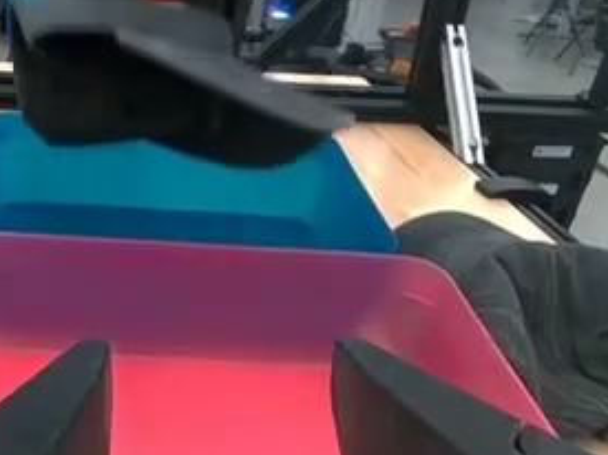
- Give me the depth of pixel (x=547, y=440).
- It's roughly 0.076 m from the lens.
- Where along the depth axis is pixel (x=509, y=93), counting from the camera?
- About 0.904 m from the camera.
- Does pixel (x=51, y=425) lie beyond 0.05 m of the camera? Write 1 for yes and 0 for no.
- 1
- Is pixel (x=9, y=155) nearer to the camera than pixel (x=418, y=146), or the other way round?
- Going with pixel (x=9, y=155).
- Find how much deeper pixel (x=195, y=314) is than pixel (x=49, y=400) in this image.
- It's 0.291 m deeper.
